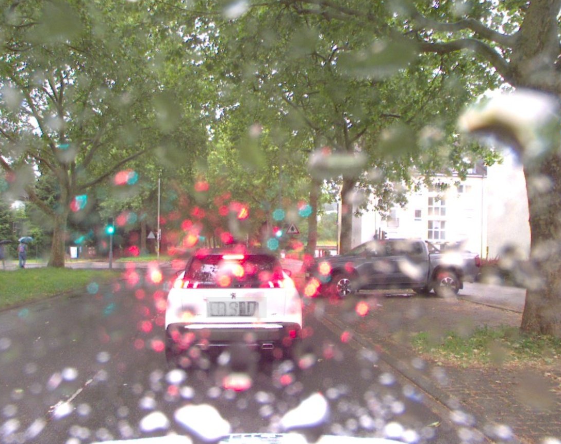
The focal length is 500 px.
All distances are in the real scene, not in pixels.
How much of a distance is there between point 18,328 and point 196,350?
16.8 ft

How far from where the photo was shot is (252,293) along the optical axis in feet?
19.8

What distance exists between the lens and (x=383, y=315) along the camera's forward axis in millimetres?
11316

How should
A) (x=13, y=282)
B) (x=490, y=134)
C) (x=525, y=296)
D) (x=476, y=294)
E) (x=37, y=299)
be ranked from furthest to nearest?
1. (x=13, y=282)
2. (x=476, y=294)
3. (x=490, y=134)
4. (x=37, y=299)
5. (x=525, y=296)

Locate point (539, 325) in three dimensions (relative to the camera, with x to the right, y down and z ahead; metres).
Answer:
(3.73, 1.51, 7.64)

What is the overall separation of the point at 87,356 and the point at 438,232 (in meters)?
55.9

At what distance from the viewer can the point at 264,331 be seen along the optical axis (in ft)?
19.8

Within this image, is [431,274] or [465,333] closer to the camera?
[465,333]

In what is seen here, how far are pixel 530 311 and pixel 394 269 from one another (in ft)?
25.3

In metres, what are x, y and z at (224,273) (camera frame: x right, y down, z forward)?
(-0.72, 0.63, 6.07)

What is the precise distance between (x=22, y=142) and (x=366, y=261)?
874 inches

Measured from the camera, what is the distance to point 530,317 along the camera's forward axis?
772 centimetres

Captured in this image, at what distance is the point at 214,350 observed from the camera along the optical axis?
5896mm

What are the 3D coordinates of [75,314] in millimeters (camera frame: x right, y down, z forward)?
(-4754, 2079, 10975)

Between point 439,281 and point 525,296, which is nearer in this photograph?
point 525,296

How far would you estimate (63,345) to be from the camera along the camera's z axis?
741 cm

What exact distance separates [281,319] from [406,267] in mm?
10184

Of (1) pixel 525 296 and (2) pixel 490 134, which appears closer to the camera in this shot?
(1) pixel 525 296

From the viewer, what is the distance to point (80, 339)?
26.7ft

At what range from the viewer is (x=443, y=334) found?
8105 mm

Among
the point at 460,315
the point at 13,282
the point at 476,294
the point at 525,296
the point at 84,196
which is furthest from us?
the point at 84,196

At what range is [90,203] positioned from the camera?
6369 cm

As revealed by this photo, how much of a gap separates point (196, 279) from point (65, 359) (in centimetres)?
228
